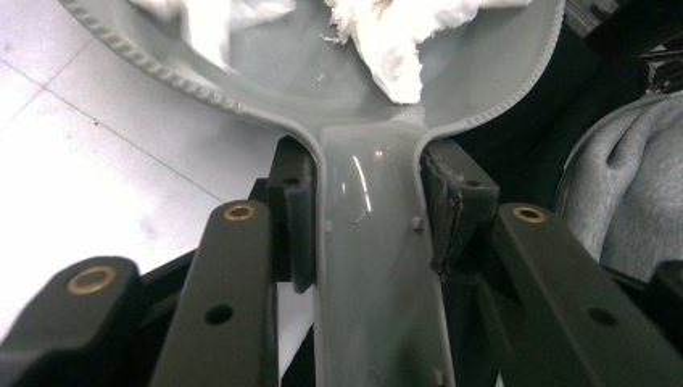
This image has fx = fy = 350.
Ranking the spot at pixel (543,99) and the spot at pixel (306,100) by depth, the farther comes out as the spot at pixel (543,99).
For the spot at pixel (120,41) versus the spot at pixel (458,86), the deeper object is the spot at pixel (458,86).
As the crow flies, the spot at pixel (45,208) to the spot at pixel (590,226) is 250 mm.
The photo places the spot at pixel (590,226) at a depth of 201 mm.
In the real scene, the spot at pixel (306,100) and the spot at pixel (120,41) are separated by 55 mm, point to point.
